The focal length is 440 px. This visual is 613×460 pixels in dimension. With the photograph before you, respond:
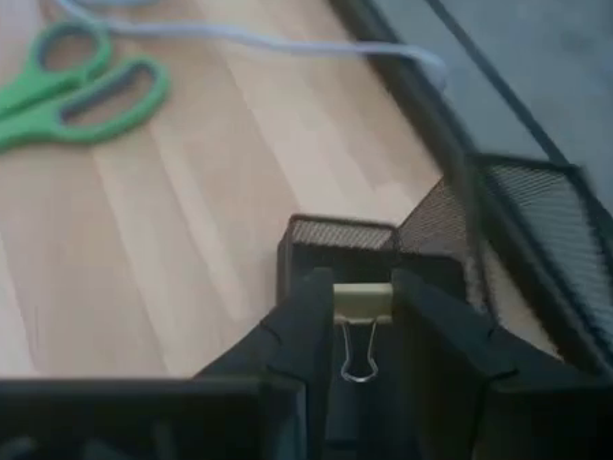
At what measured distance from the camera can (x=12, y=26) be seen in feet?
0.821

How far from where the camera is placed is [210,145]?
0.248 metres

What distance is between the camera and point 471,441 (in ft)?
0.201

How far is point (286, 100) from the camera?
275 mm

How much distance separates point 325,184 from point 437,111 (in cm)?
9.2

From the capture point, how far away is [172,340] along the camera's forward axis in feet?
0.653

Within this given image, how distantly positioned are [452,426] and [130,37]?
0.918 ft

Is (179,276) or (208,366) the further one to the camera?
(179,276)

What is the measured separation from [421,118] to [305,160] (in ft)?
0.281

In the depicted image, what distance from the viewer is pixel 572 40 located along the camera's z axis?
1.856m

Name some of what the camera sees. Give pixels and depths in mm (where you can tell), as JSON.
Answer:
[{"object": "black mesh organizer", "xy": [518, 224]}, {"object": "small cream binder clip", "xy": [362, 303], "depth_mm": 104}]

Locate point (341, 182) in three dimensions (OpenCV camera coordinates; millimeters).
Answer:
(21, -28, 259)

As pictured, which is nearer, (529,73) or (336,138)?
(336,138)

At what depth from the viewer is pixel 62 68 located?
9.62 inches

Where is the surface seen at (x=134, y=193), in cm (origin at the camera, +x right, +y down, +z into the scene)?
(-8.7, -1.9, 22.5)

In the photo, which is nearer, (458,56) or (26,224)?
(26,224)

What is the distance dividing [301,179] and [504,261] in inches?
4.99

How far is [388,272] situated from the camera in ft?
0.736
